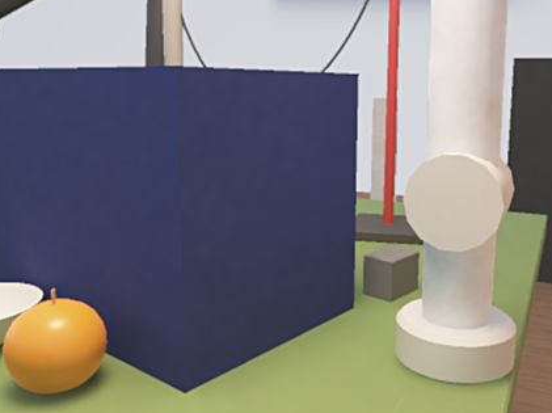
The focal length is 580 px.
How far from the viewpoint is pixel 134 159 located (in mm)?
411

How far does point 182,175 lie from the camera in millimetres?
382

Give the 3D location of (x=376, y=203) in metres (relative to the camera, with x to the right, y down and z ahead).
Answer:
(0.182, -0.005, 1.036)

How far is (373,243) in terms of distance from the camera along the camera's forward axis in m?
0.779

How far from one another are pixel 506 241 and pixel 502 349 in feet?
1.331

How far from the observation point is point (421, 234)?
0.404 metres

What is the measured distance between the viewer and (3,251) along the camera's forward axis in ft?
1.891

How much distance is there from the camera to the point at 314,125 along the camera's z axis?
0.473 meters

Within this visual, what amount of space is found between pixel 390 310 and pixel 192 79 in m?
0.296

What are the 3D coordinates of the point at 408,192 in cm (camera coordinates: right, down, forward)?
(9.3, -1.0, 40.3)

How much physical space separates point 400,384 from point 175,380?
0.517 feet

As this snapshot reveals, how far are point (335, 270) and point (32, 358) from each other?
249 mm

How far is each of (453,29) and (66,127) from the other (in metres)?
0.300

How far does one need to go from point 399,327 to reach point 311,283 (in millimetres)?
91

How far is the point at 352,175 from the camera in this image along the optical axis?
1.714 feet

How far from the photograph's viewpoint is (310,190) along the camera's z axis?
48.1 centimetres

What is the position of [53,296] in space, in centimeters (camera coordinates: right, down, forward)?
(-15.0, 6.1, 41.3)

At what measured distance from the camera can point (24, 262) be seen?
21.64 inches
